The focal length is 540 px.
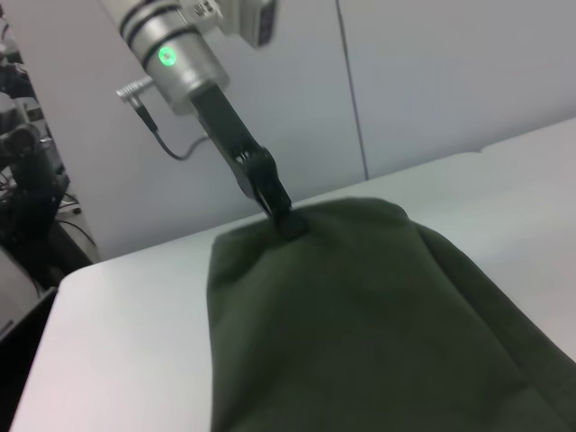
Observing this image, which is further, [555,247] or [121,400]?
[555,247]

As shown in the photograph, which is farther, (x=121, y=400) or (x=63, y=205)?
(x=63, y=205)

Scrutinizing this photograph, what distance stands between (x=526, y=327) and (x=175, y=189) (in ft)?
1.612

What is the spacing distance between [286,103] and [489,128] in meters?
0.310

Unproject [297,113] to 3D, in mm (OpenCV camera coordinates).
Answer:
(5, -143, 747)

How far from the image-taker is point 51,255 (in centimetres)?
161.9

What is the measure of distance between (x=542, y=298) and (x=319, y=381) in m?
0.189

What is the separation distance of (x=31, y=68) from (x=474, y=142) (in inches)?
23.83

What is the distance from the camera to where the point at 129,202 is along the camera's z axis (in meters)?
0.729

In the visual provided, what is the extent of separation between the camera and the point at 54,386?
0.471 m

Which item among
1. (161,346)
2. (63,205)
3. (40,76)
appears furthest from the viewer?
(63,205)

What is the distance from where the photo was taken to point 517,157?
0.726 m

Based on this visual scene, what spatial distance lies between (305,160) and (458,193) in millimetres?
218

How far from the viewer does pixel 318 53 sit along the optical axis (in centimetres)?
73.0

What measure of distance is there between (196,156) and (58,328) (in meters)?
0.281

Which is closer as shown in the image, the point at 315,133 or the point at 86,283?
the point at 86,283

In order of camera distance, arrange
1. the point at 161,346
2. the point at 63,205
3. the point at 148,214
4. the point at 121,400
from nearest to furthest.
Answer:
the point at 121,400 < the point at 161,346 < the point at 148,214 < the point at 63,205

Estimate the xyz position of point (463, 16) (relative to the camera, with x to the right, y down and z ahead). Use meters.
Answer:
(0.234, -0.276, 0.755)

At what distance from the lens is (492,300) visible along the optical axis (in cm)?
41.5

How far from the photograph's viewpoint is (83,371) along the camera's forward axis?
48.3 centimetres

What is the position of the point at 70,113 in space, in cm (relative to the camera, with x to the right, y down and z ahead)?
(-27.3, -12.7, 67.3)

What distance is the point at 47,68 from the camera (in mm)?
650

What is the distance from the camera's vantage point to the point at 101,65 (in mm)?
671
